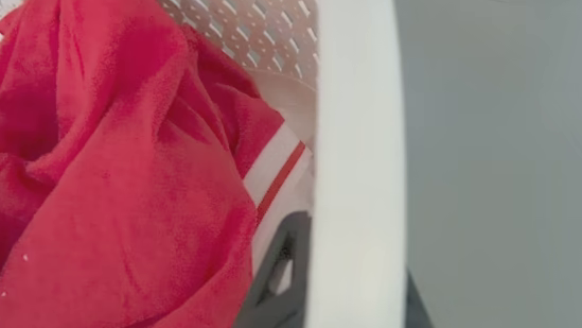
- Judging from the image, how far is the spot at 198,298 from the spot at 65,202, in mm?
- approx 45 millimetres
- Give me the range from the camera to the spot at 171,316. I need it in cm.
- Maybe 14.4 centimetres.
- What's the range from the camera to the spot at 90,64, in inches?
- Estimated at 6.1 inches.
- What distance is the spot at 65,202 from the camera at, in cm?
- About 14.6 centimetres from the camera.
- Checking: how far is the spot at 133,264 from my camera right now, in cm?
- Roughly 14.3 centimetres.
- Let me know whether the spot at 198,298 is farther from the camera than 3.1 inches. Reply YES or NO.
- YES
